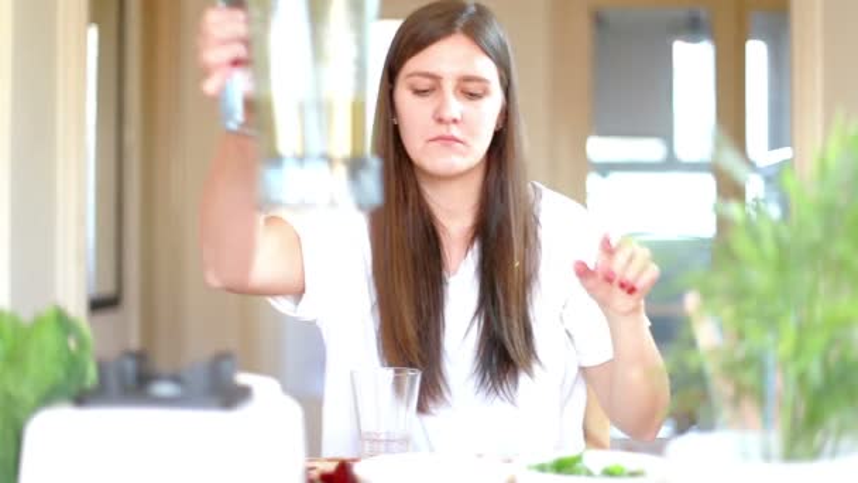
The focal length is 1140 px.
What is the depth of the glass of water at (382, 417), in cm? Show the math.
Endpoints: (384, 367), (384, 454)
True size ≈ 8.5 cm
Size in pixels = 454 - 367 = 87 px
Distance from the camera = focal length × true size / size in pixels = 1140 × 8.5 / 87 = 111.4 cm
